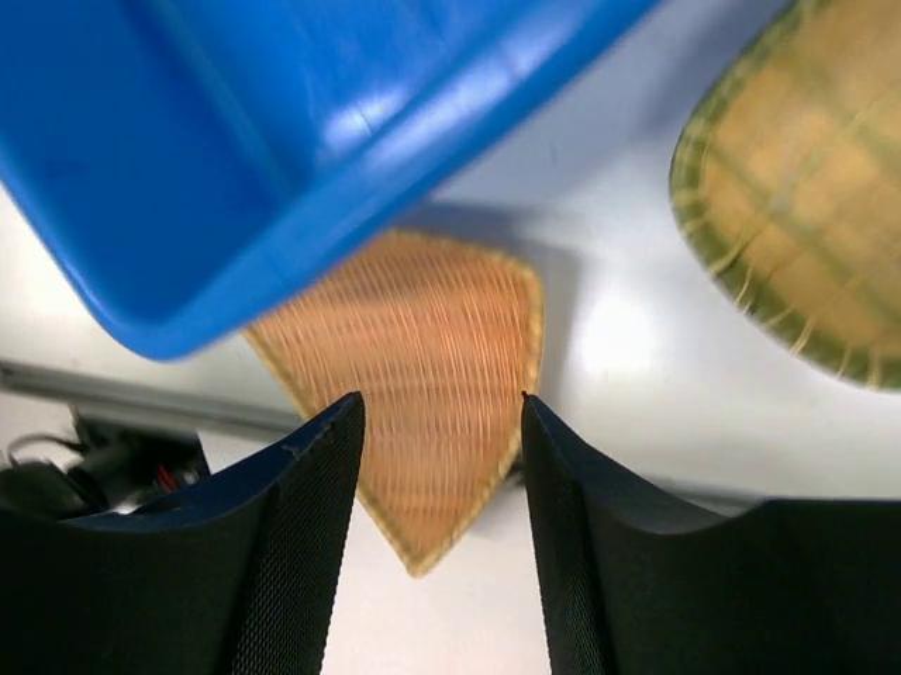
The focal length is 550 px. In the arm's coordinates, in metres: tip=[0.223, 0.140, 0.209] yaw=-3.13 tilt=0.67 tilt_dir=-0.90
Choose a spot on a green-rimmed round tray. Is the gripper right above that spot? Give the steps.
Green-rimmed round tray: at (786, 175)
Spot straight below the gripper: (602, 259)
Gap right in the image ≈ 0.082 m
Gap up in the image ≈ 0.050 m
Image right, in the arm's axes = (cos(yaw), sin(yaw)) = (cos(-3.13), sin(-3.13)) = (-1.000, -0.012)
Image up, in the arm's axes = (-sin(yaw), cos(yaw)) = (0.012, -1.000)
Move = gap right × image right + gap up × image up = 0.082 × (-1.000, -0.012) + 0.050 × (0.012, -1.000) = (-0.081, -0.051) m
Goal = tip + move = (0.223, 0.140) + (-0.081, -0.051) = (0.142, 0.089) m
Distance to move = √((-0.081)² + (-0.051)²) = 0.096 m
Lined up (within 0.02 m)? 0.096 ≥ 0.02, so no
